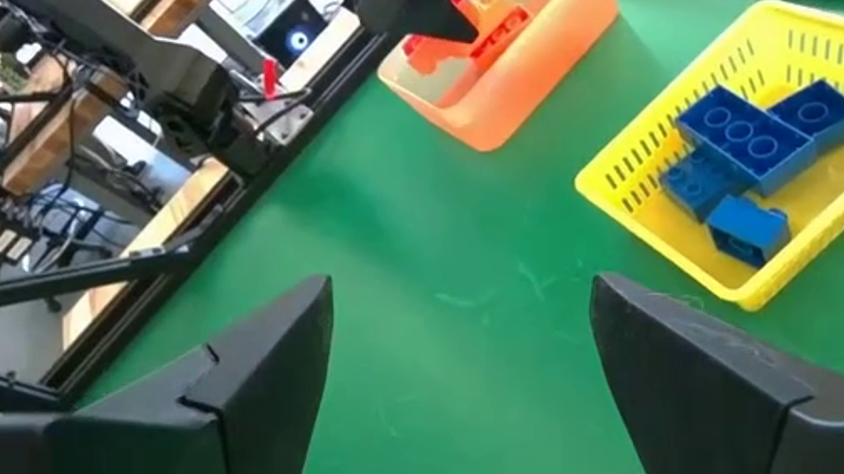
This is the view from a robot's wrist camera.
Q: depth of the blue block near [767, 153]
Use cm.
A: 28.0 cm.
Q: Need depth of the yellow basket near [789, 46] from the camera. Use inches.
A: 12.2 in.
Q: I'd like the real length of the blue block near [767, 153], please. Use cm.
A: 6.6 cm.
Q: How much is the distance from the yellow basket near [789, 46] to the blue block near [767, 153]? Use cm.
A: 7.8 cm.
